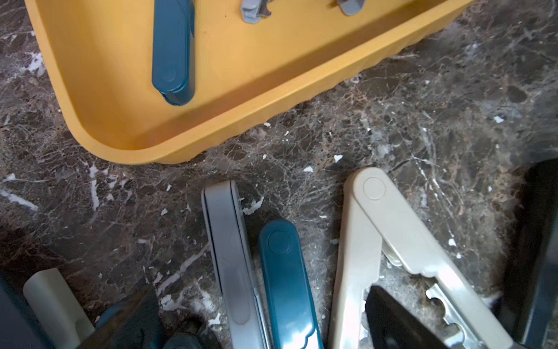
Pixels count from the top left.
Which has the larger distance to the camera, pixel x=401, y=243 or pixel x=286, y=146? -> Pixel x=286, y=146
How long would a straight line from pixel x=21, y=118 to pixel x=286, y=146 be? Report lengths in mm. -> About 260 mm
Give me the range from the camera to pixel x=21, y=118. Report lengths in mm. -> About 203 mm
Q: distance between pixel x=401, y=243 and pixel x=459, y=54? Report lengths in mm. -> About 187 mm
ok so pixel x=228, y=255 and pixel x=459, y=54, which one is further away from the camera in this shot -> Pixel x=459, y=54
